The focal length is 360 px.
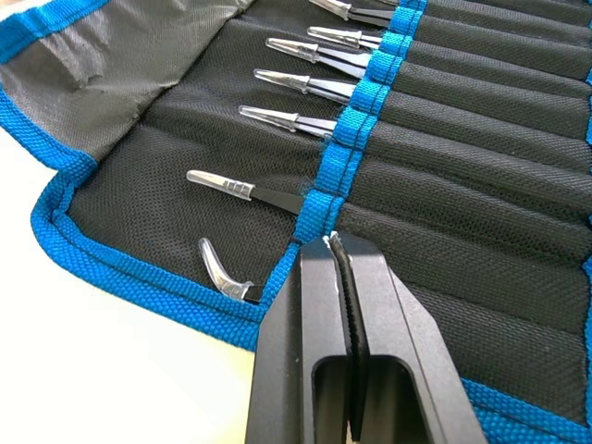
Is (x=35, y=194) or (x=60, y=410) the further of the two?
(x=35, y=194)

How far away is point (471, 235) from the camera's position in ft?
0.345

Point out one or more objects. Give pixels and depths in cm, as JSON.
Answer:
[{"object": "curved-tip tweezer", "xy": [222, 275], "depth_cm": 10.2}]

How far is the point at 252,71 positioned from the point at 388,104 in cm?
6.3

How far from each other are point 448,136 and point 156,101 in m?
0.113

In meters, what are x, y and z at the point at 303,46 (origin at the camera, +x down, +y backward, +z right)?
(-0.071, -0.148, 0.003)

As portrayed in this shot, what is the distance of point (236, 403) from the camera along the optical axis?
0.293 ft

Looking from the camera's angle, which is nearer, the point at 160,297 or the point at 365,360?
the point at 365,360

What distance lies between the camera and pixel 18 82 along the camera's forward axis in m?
0.132

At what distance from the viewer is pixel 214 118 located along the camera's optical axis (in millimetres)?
139

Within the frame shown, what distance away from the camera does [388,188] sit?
0.113 metres

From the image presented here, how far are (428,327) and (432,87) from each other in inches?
4.13

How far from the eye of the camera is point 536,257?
10.4 cm

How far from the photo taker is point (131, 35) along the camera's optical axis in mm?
162

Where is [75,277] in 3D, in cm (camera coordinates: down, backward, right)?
(1.7, -10.6, -6.5)

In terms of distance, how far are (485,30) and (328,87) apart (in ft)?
0.256

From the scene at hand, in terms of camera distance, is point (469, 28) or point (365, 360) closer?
point (365, 360)

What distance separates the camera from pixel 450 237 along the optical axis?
106 millimetres
